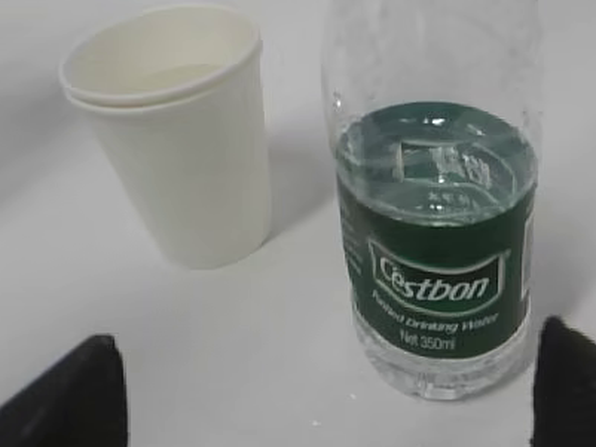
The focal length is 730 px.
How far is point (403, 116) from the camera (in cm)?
18.7
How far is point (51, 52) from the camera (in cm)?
50.8
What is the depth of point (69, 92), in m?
0.258
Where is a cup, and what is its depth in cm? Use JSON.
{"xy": [199, 173], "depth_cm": 27.2}
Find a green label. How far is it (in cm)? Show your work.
Pixel: (440, 290)
Edges: (350, 269), (527, 275)
Size in the image = √((527 − 350)² + (275 − 269)²) = 177 px
Physical size ≈ 5.3 cm
Depth = focal length × physical size ÷ size in the image = 730 × 5.3 ÷ 177 = 21.9 cm
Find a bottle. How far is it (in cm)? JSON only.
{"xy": [433, 31], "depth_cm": 45.5}
